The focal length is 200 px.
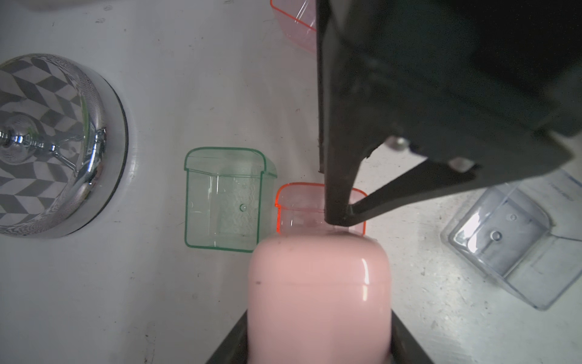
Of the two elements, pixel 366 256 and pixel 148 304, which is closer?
pixel 366 256

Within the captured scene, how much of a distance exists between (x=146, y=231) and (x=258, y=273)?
0.507 ft

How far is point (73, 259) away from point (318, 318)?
24.1 cm

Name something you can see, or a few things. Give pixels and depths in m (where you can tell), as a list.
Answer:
- clear colourless tray [503,242]
- clear green tray [224,201]
- clear red tray [296,217]
- pink pencil sharpener [318,299]: 0.071 m

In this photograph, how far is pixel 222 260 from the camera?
162 mm

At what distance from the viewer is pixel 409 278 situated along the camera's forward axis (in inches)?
5.55

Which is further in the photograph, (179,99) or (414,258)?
(179,99)

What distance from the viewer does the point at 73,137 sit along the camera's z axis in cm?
17.3

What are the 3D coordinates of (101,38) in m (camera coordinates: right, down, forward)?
(-0.193, -0.136, 0.195)

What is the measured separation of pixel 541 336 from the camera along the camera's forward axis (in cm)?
12.8

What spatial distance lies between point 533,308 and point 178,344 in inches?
10.02

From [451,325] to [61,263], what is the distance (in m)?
0.322

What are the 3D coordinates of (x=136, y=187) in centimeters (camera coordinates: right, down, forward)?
(-14.6, -0.3, 17.9)

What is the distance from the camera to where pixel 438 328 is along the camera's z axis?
13.6 centimetres

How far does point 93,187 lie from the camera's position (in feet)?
0.590

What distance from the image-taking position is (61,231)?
186mm

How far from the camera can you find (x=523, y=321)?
5.13 inches

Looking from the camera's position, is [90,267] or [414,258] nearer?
[414,258]
